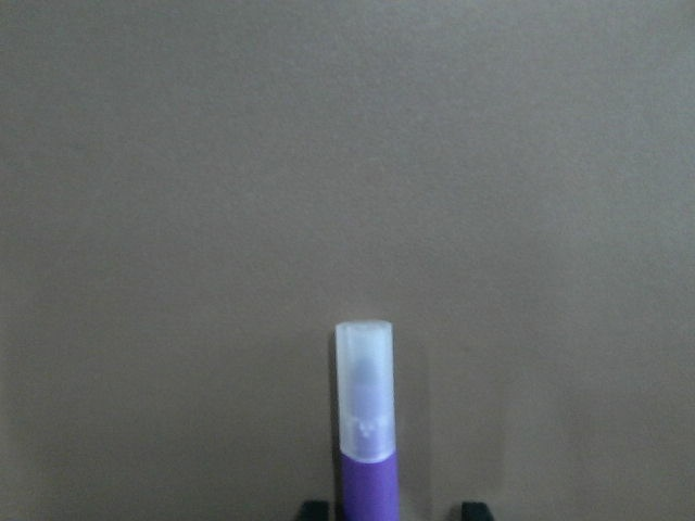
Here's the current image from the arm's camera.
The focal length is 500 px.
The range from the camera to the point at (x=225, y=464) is 15 cm.
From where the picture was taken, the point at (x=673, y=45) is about 15 cm away.
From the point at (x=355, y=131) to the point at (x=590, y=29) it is 8 cm.
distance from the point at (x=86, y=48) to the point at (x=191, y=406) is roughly 10 cm
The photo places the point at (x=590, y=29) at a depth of 15 cm.
